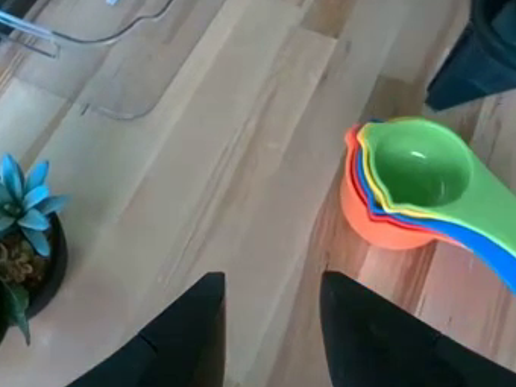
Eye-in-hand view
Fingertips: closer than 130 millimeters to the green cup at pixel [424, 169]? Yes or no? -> No
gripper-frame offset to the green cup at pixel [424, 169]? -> Right 117 millimeters, down 31 millimeters, forward 225 millimeters
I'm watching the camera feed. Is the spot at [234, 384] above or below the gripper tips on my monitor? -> Below
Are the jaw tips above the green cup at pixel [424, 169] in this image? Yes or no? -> No
